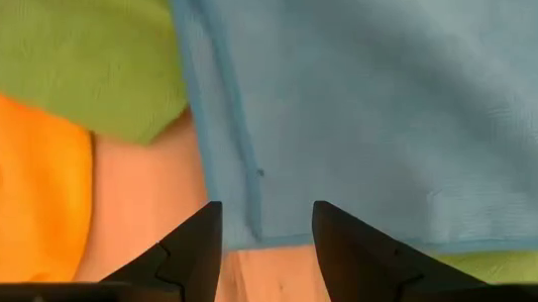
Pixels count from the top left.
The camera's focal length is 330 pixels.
- Left of the end effector or right of it, where's the green towel near (x=59, y=38)?
- Left, I think.
- For the blue towel near (x=378, y=80), what's the left/right correction for the gripper? (in centimeters) Roughly is fine.
- I'd say 5 cm to the right.
- In the wrist camera, up or down from the end effector centerline, how far is the green towel near (x=59, y=38)? (in centimeters) Roughly is fine.
- The green towel near (x=59, y=38) is 5 cm up.
- Teleop check: in the wrist view, should I jog up or down to line up with the blue towel near (x=378, y=80), and how far? (in centimeters) Roughly is fine.
- A correction of 4 cm up.
- How far is the blue towel near (x=378, y=80) from me, looking through this camera? (in centimeters) Roughly is fine.
- About 16 cm from the camera.
